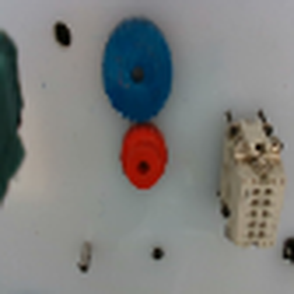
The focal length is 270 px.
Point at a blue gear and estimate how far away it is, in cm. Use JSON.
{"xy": [138, 68], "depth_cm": 29.1}
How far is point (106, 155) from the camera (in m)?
0.36
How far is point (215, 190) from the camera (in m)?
0.36
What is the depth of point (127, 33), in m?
0.28
